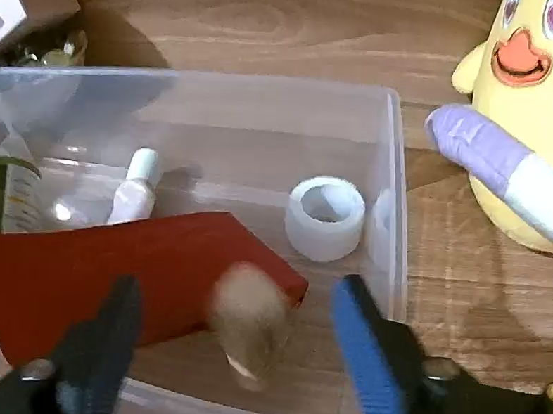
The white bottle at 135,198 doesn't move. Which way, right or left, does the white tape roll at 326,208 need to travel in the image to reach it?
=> left
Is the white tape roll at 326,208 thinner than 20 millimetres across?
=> no
